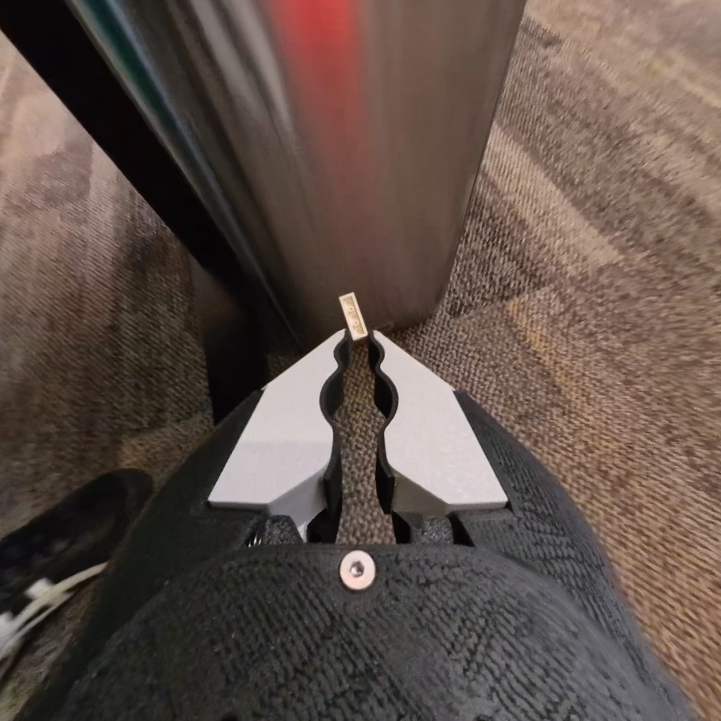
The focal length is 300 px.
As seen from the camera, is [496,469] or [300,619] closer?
[300,619]

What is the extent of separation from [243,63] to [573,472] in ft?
1.35

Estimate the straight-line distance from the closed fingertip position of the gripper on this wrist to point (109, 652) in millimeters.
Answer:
128

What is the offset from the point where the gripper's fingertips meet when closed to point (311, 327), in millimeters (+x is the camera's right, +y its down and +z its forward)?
(-53, -22, 178)

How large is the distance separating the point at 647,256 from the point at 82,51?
0.63 m

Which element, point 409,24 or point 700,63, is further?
point 700,63

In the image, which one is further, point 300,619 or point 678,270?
point 678,270

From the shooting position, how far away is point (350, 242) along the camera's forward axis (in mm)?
243

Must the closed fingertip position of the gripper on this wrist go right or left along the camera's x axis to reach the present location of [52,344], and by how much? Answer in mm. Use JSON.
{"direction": "left", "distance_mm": 452}

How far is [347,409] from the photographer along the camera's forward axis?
368 millimetres

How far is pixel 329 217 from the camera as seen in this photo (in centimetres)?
21.8

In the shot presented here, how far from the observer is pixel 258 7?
12.1cm

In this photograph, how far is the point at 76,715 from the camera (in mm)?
37

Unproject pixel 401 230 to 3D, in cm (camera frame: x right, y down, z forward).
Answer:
(3.4, -10.7, 24.9)

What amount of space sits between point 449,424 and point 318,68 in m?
0.17

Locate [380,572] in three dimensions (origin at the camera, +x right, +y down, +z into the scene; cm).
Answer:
(0.3, 3.5, 5.0)

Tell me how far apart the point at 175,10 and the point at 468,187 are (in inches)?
7.87

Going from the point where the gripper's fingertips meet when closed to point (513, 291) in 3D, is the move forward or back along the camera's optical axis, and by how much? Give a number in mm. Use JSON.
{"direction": "forward", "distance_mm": 252}

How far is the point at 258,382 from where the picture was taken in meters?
0.37

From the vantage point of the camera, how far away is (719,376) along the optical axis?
13.26 inches

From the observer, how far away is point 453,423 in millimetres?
84

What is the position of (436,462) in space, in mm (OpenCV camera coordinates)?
(18, 25, 73)

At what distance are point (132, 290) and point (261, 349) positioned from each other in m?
0.25

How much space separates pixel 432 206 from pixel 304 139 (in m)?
0.11

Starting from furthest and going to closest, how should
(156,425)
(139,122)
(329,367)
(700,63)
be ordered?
1. (700,63)
2. (156,425)
3. (139,122)
4. (329,367)

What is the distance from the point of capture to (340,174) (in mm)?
192

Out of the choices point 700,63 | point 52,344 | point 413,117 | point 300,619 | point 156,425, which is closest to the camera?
point 300,619
